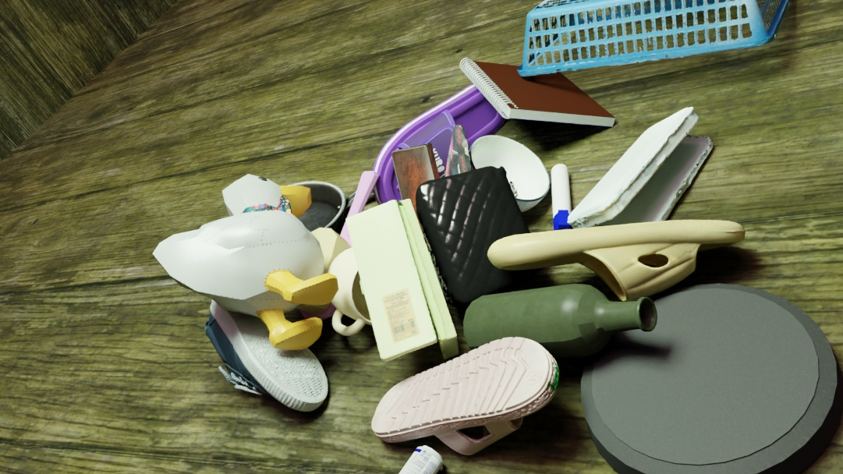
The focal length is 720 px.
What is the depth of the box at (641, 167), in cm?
86.6
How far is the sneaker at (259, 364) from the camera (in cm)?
90.4
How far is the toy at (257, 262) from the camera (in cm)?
90.1
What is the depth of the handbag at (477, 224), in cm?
86.1
